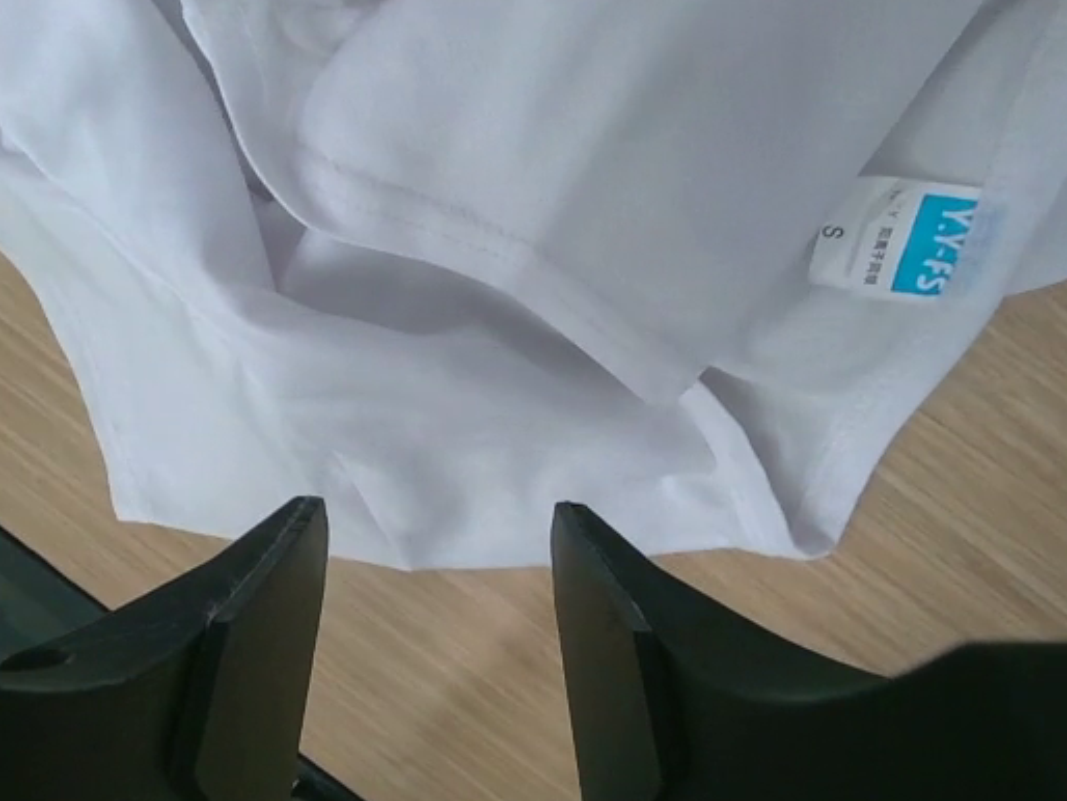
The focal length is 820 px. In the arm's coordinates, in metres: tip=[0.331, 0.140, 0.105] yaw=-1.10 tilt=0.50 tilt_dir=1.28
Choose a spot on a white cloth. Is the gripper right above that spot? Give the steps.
White cloth: pixel (472, 277)
Where the gripper would land: (545, 352)
Gap right in the picture ~ -0.016 m
Gap up in the picture ~ 0.022 m
Picture right, in the arm's axes = (cos(yaw), sin(yaw)) = (cos(-1.10), sin(-1.10)) = (0.454, -0.891)
Picture up, in the arm's axes = (-sin(yaw), cos(yaw)) = (0.891, 0.454)
Move = gap right * picture right + gap up * picture up = -0.016 * (0.454, -0.891) + 0.022 * (0.891, 0.454) = (0.012, 0.024) m
Target = tip + move = (0.331, 0.140) + (0.012, 0.024) = (0.343, 0.164) m
Distance to move = sqrt(0.012**2 + 0.024**2) = 0.027 m
Lined up (within 0.02 m)? 0.027 >= 0.02, so no
